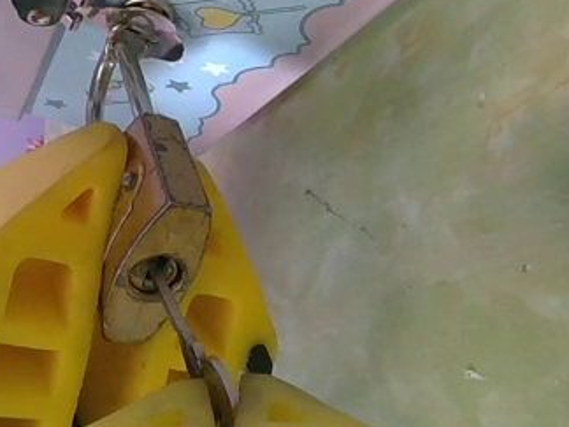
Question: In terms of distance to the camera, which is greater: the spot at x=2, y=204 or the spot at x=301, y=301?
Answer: the spot at x=301, y=301

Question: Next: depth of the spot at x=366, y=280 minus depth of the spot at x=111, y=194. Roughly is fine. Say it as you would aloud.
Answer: seven centimetres

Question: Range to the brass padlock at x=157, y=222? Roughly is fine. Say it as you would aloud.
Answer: ten centimetres

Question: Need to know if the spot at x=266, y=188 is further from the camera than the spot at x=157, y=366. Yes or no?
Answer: yes

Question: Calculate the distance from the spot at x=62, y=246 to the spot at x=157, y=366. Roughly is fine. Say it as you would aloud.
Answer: three centimetres

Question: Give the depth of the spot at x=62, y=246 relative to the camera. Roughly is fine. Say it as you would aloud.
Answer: ten centimetres

